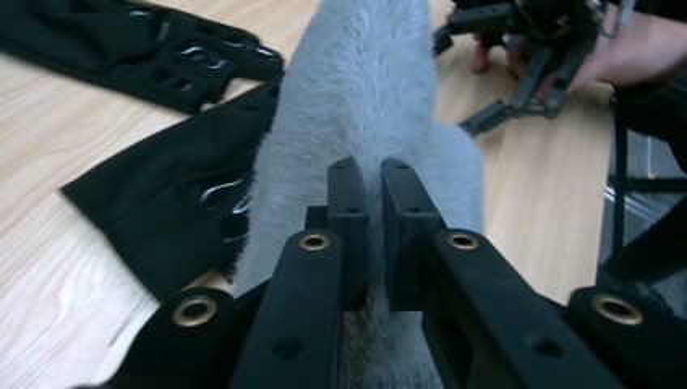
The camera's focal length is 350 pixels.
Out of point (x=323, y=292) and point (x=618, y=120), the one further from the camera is point (x=618, y=120).
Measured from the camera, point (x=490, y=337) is 5.1 cm away.
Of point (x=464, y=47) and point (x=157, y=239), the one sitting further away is point (x=464, y=47).
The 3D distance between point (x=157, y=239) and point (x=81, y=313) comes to 5.2 cm.
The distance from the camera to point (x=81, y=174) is 19.8 cm.
